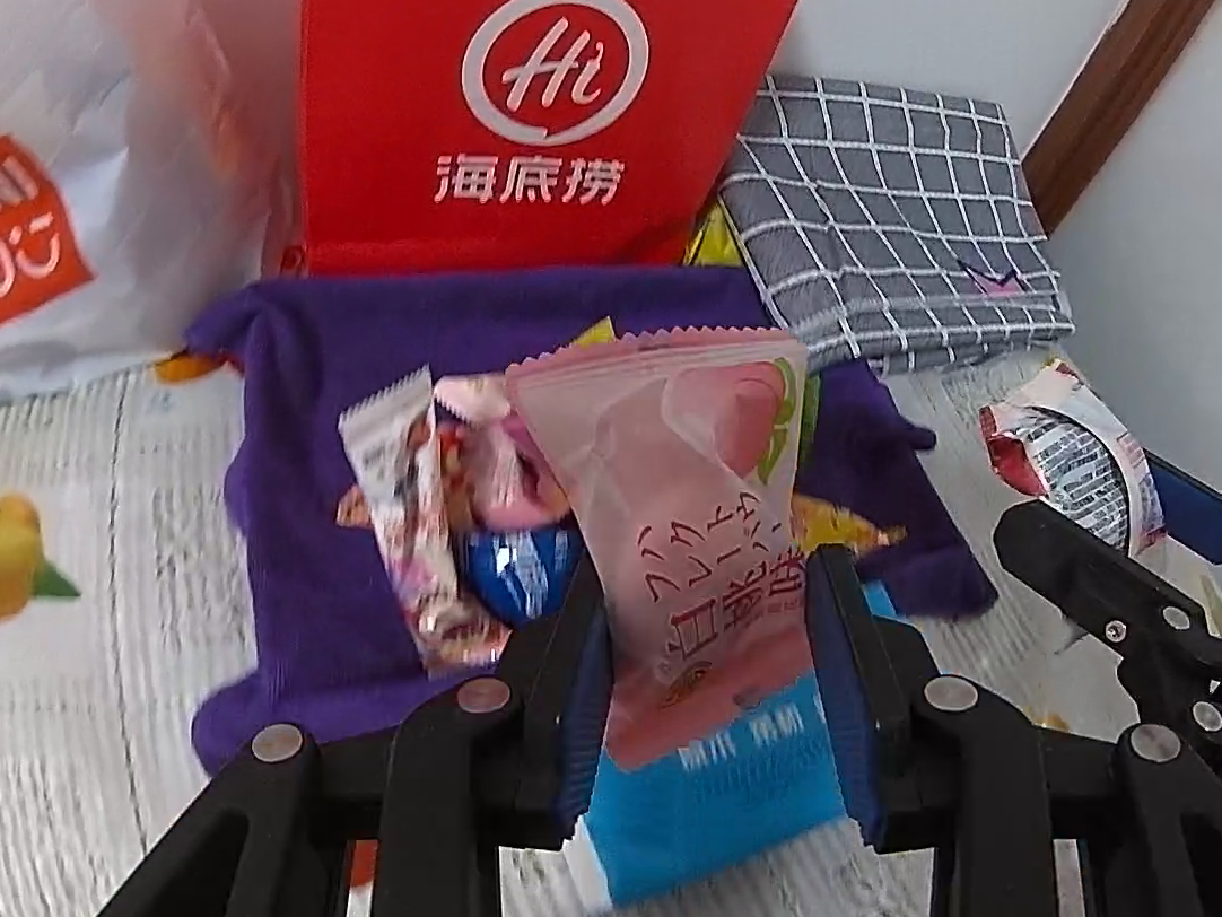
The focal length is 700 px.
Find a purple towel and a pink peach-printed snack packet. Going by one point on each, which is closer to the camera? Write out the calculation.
Purple towel: pixel (314, 349), depth ~ 30.1 cm
Pink peach-printed snack packet: pixel (671, 436), depth ~ 10.7 cm
Comparison: 10.7 < 30.1
Closer to the camera: pink peach-printed snack packet
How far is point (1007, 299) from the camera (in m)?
0.51
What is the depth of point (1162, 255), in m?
0.60
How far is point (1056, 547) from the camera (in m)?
0.14
